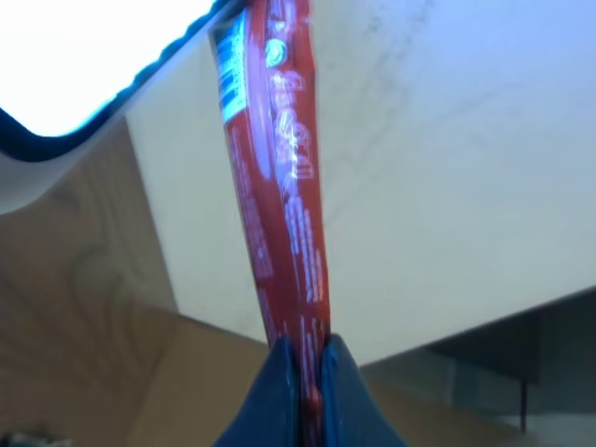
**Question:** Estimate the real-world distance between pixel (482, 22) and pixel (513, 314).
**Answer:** 0.302 m

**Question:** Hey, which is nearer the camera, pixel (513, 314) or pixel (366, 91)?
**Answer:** pixel (366, 91)

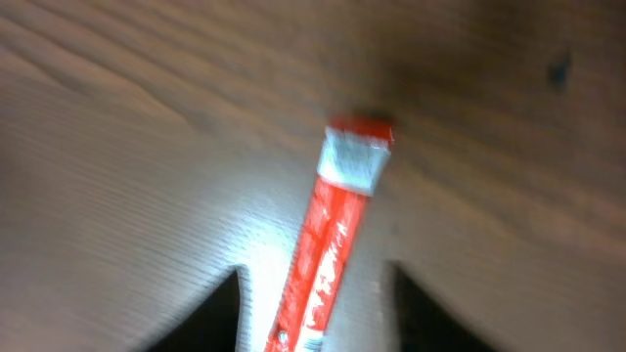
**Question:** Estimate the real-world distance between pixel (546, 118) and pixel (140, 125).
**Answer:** 0.218 m

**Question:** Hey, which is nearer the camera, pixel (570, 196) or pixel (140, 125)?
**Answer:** pixel (570, 196)

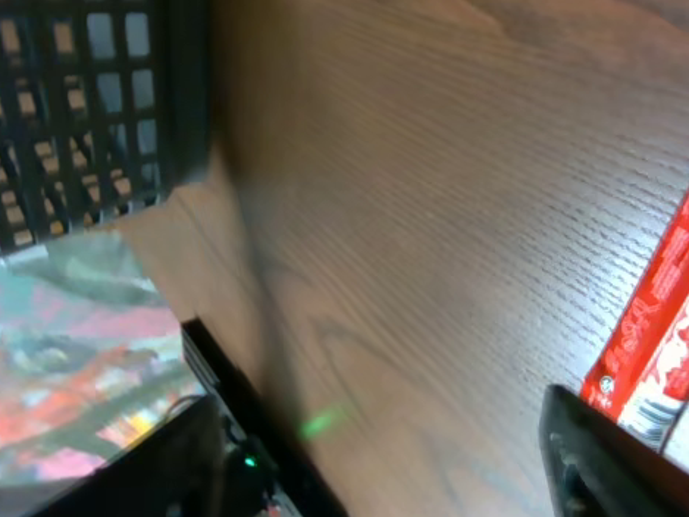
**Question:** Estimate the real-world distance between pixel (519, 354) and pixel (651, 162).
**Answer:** 0.096 m

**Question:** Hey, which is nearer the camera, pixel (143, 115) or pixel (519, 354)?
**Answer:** pixel (519, 354)

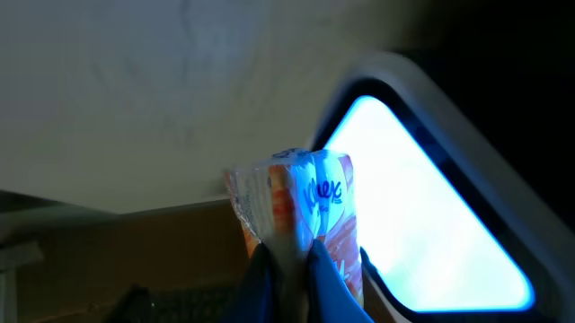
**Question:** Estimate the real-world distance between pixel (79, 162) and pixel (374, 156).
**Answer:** 0.258 m

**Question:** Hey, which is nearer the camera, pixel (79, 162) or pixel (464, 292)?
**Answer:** pixel (464, 292)

